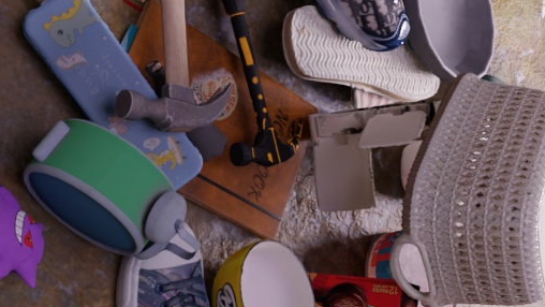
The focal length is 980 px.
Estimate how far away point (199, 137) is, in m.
0.937
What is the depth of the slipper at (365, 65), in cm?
113.1
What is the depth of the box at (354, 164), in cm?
104.6
